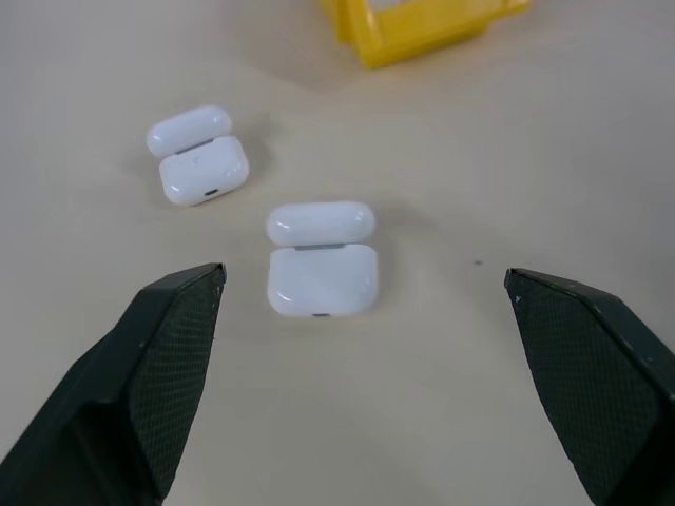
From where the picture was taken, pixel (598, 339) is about 6.8 cm away.
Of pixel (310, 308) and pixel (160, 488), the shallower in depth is pixel (160, 488).
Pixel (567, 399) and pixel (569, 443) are 0.8 cm apart.
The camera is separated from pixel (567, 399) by 7.5 cm.
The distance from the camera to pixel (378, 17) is 25.9 cm.
